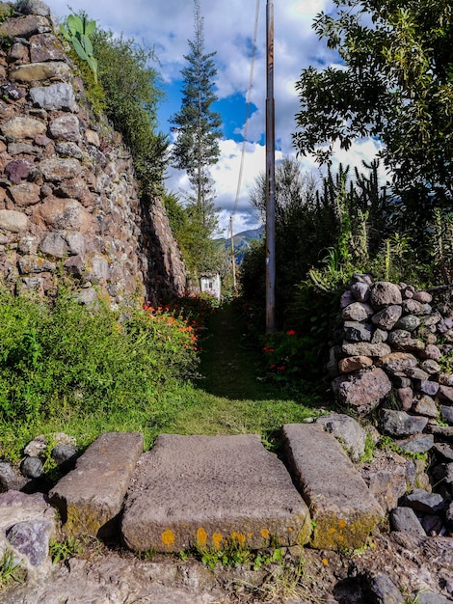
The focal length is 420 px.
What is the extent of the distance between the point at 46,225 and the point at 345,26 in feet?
14.6

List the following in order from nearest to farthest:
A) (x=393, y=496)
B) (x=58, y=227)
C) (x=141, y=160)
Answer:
(x=393, y=496)
(x=58, y=227)
(x=141, y=160)

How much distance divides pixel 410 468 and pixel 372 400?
0.64 m

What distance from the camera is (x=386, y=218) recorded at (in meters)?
5.78

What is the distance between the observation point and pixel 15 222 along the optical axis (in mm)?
4656

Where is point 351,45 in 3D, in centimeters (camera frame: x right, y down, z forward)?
(153, -313, 511)

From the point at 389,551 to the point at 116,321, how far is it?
12.2 ft

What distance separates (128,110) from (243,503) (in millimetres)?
6331

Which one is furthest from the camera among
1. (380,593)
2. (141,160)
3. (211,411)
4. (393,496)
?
(141,160)

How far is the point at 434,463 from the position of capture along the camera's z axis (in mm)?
3561

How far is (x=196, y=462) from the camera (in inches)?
106

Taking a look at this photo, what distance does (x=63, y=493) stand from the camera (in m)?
2.22

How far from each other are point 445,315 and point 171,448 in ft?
9.66

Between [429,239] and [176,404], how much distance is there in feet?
11.1

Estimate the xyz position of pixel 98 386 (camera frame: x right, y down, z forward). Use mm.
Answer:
(-1118, 738, 3654)

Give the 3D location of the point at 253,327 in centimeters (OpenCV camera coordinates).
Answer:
(50, 47, 764)

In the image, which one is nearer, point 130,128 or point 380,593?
point 380,593

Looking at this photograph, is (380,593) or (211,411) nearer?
(380,593)

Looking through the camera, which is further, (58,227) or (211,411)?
(58,227)

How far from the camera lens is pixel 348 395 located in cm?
375

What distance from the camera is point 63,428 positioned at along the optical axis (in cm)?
322

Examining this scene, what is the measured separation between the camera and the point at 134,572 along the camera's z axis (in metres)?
1.96

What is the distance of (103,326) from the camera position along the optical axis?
4324 mm
